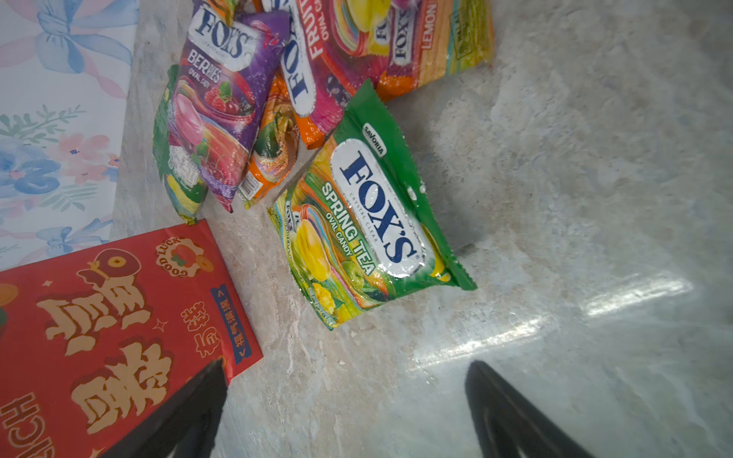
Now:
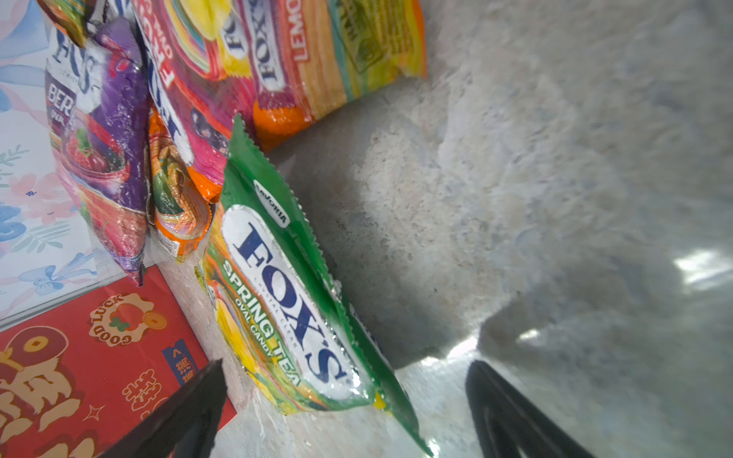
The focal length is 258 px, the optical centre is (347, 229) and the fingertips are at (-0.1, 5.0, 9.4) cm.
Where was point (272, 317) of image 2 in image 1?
[358, 223]
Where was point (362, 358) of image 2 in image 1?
[431, 238]
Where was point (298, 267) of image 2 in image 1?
[391, 180]
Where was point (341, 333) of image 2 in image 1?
[416, 223]
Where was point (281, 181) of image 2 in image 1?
[392, 121]
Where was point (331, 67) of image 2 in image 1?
[442, 54]
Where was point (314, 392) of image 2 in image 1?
[383, 276]
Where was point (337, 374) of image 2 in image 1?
[409, 254]
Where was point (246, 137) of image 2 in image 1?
[372, 93]
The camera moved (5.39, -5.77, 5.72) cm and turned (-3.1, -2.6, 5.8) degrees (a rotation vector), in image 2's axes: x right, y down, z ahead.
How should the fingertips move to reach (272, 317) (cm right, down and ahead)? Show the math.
Same point in image 1: (358, 223)
Lens distortion: small
With the camera's turn undone = (358, 223) rotated by (3.1, 2.6, -5.8) degrees = (368, 207)
Disparity in y = 207 - 317 = -110 px
Pixels from centre = 207 - 229 = -22 px
Depth = (focal length * move down - pixels from centre * move ahead) / disparity = (258 * (-5.77) - (-22) * 5.72) / (-110) = (-1488.66 - (-125.84)) / (-110) = -1362.82 / (-110) = 12.4 cm
Right of the camera ~ -3.6 cm
Down from the camera ~ 4.0 cm
Offset = (right, down, depth) - fingertips = (-3.6, 4.0, 12.4) - (-0.1, 5.0, 9.4) = (-3.5, -1.0, 3.0) cm
Between the fingers? no
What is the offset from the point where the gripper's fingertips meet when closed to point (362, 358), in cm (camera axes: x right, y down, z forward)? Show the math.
Same point in image 1: (431, 238)
Lens distortion: small
With the camera's turn undone = (431, 238) rotated by (3.1, 2.6, -5.8) degrees = (444, 215)
Disparity in y = 215 - 358 = -143 px
Pixels from centre = 215 - 229 = -14 px
Depth = (focal length * move down - pixels from centre * move ahead) / disparity = (258 * (-5.77) - (-14) * 5.72) / (-143) = (-1488.66 - (-80.08)) / (-143) = -1408.58 / (-143) = 9.9 cm
Right of the camera ~ 0.6 cm
Down from the camera ~ 4.7 cm
Offset = (right, down, depth) - fingertips = (0.6, 4.7, 9.9) - (-0.1, 5.0, 9.4) = (0.7, -0.3, 0.5) cm
Between the fingers? maybe
